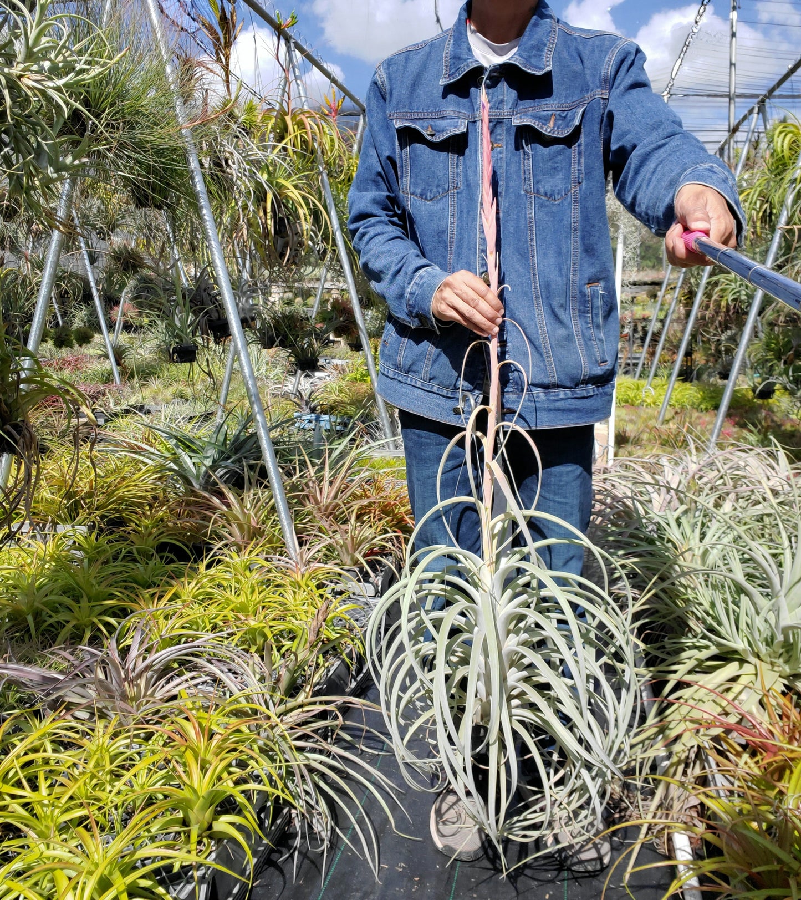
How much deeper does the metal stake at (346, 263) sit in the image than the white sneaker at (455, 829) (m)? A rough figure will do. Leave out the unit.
2.2
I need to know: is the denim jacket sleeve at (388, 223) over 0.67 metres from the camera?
yes
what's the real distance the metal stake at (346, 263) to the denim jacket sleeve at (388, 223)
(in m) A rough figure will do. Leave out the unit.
2.3
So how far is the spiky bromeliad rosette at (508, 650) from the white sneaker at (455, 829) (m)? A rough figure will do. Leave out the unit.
0.4
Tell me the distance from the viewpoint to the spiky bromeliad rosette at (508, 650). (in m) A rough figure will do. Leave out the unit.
1.4
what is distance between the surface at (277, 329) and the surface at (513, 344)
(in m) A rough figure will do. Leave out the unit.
3.2
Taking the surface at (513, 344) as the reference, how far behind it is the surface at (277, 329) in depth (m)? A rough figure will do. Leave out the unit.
3.1
